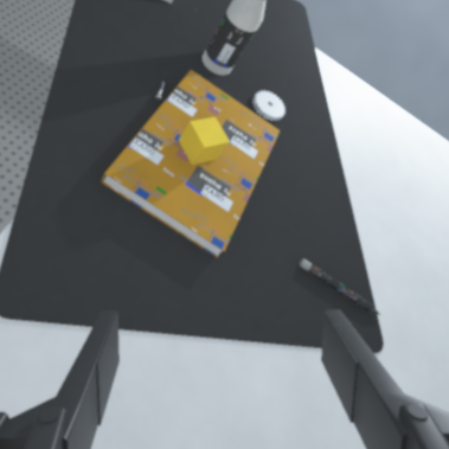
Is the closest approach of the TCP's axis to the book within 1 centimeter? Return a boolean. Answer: False
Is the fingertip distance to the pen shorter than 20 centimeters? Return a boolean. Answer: False
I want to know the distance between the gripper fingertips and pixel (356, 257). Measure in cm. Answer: 44.5 centimeters
